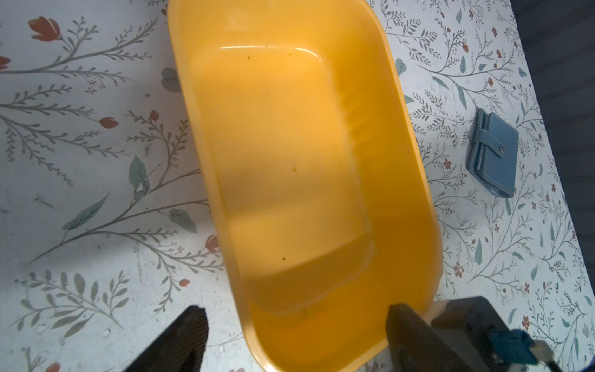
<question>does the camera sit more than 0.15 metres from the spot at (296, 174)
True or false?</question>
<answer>True.</answer>
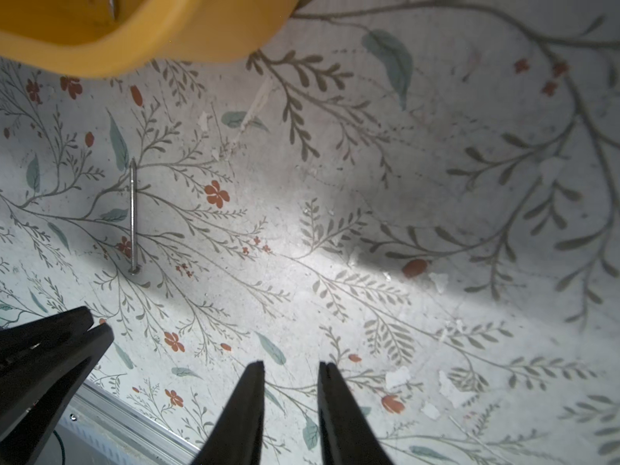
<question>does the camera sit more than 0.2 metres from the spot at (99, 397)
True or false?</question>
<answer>True.</answer>
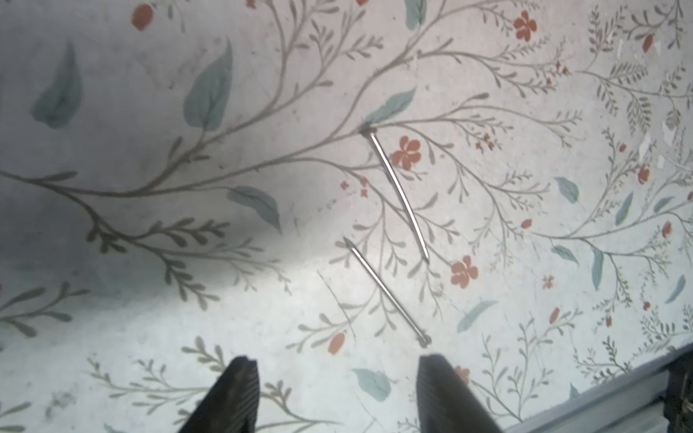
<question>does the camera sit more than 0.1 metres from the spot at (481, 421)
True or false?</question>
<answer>False.</answer>
